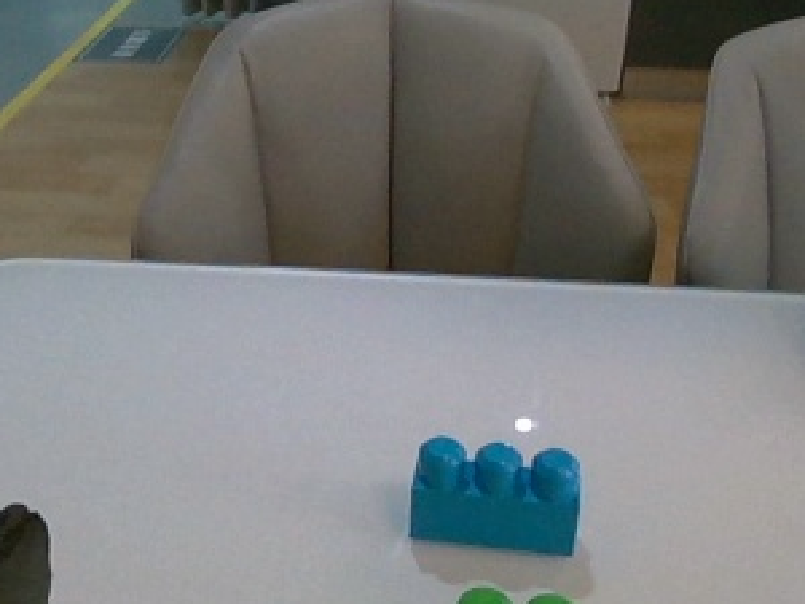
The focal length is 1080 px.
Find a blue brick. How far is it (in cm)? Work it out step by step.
Location: (484, 500)
Endpoints: (415, 485), (577, 504)
Size in pixels = √((577 − 415)² + (504 − 485)²) = 163 px
Real size ≈ 9.1 cm
Depth = focal length × real size / size in pixels = 1080 × 9.1 / 163 = 60.3 cm
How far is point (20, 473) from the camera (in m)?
0.684
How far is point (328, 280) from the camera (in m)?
0.911
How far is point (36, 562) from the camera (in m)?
0.096
